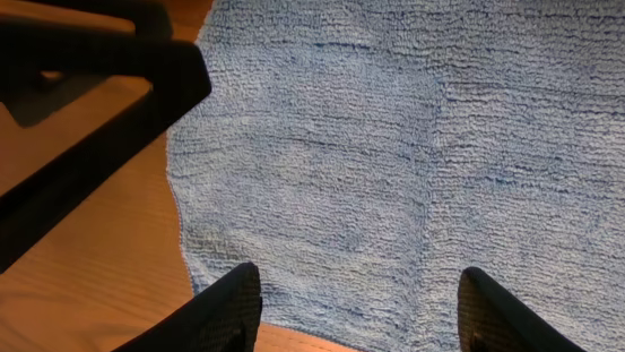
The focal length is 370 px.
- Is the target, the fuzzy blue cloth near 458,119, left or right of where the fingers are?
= right
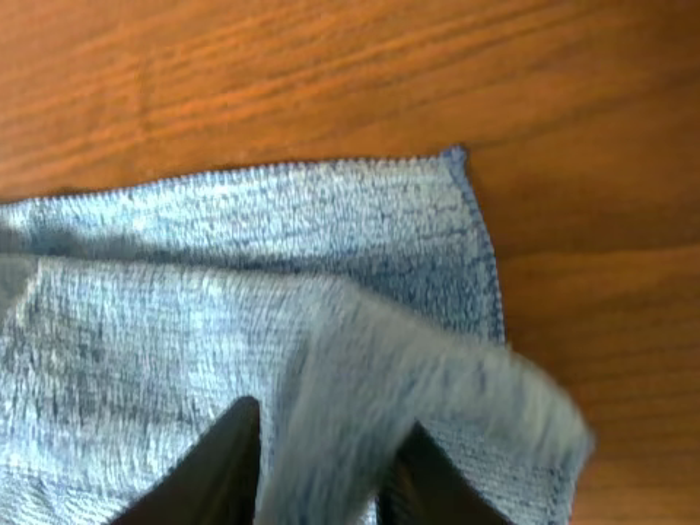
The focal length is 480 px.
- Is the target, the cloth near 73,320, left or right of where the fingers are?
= left
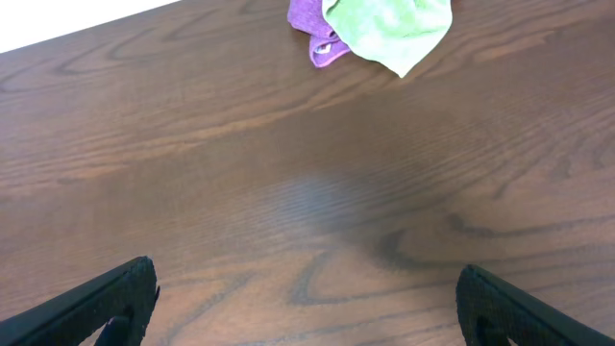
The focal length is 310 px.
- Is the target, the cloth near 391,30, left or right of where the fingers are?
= right
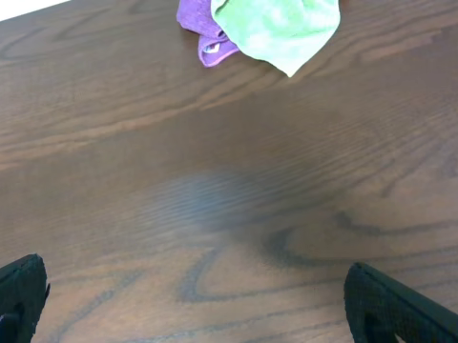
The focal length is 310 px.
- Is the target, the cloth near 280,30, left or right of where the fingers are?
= right
